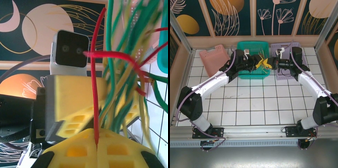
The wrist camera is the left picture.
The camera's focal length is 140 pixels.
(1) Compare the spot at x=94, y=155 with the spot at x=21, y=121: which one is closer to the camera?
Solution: The spot at x=94, y=155.
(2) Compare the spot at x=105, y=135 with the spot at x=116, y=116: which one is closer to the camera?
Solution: The spot at x=105, y=135.
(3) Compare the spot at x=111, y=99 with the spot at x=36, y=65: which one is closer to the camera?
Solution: The spot at x=111, y=99.
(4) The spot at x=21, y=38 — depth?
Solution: 70.3 cm.
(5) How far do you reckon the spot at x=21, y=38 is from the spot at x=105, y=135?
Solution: 74.7 cm.
